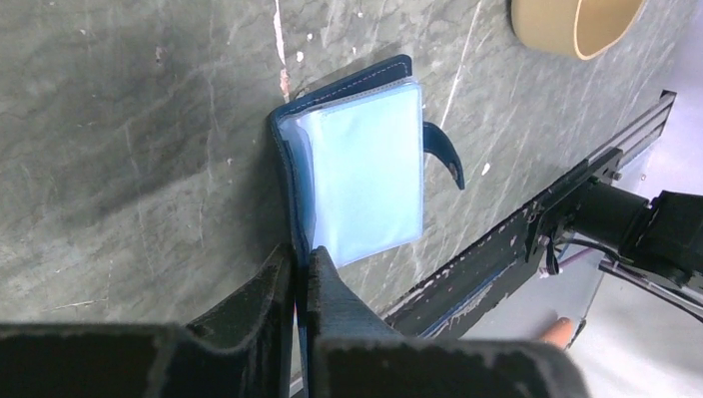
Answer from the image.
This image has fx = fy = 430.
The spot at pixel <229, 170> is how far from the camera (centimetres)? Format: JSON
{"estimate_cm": 17.6}
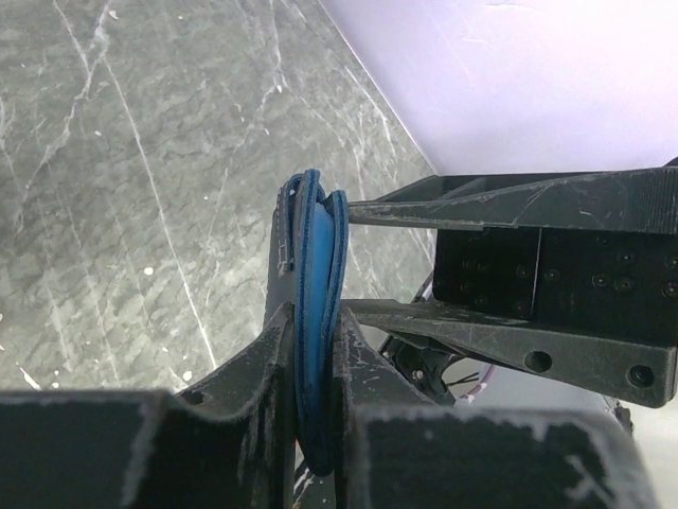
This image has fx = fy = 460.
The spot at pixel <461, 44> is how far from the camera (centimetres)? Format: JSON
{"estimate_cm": 67.9}
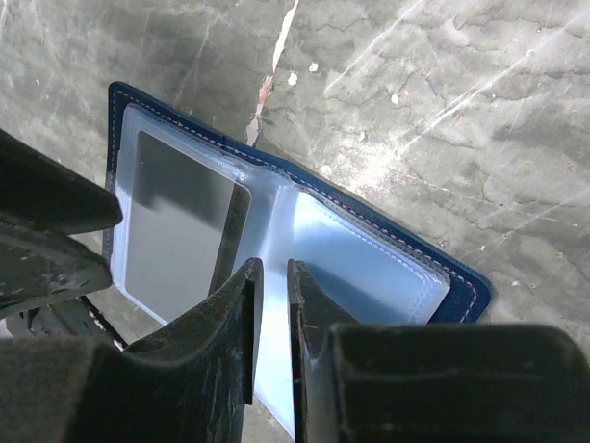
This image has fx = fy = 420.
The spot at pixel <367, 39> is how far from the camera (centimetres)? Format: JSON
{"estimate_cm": 11.9}
